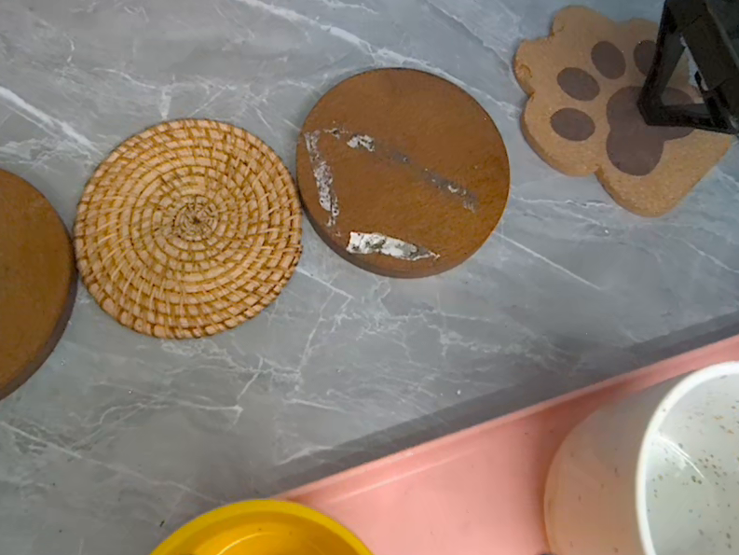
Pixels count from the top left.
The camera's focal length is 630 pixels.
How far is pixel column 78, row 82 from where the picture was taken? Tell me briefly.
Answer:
Maybe 32.3 centimeters.
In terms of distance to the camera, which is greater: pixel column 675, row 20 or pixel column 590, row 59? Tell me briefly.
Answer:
Looks like pixel column 590, row 59.
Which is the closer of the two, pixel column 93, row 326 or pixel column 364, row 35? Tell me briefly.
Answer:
Should be pixel column 93, row 326.
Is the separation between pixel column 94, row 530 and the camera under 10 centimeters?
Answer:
No.
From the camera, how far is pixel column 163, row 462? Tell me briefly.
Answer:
Roughly 27.1 centimeters.
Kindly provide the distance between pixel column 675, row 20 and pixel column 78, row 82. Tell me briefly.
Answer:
I get 29.2 centimeters.
